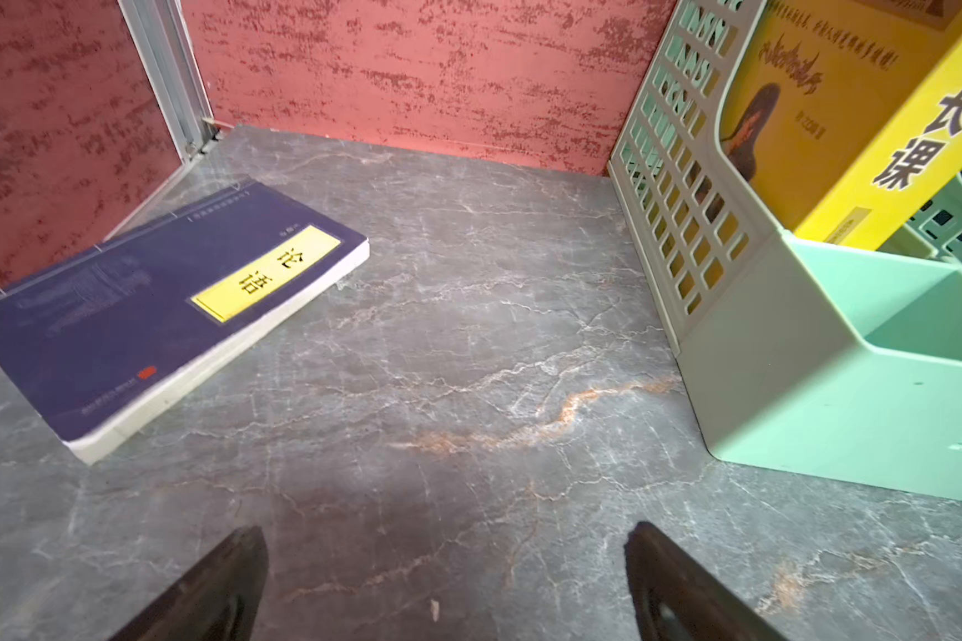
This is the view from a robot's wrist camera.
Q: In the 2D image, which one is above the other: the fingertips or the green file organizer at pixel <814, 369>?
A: In the 2D image, the green file organizer at pixel <814, 369> is above the fingertips.
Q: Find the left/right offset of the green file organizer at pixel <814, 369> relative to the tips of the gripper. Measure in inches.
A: Maybe 5.8 inches right.
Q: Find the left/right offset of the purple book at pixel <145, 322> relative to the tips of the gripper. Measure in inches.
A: Maybe 6.3 inches left.
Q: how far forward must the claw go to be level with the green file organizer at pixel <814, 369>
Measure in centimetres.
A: About 6.4 centimetres along the axis.
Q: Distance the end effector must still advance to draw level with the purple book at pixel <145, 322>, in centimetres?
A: That'd be 11.9 centimetres.
